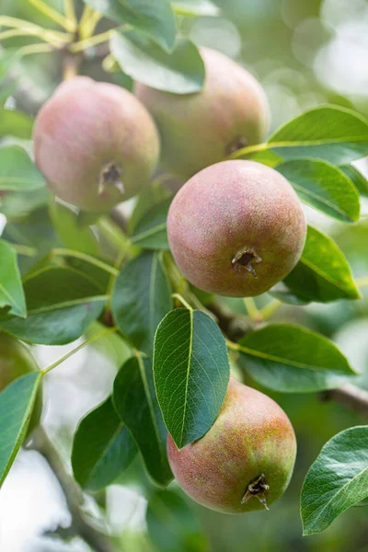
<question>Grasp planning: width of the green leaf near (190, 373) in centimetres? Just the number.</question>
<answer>3.4</answer>
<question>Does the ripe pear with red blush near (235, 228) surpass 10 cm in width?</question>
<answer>No.</answer>
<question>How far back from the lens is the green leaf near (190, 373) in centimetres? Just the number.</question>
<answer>42.8</answer>
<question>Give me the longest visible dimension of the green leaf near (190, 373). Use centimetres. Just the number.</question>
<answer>5.9</answer>
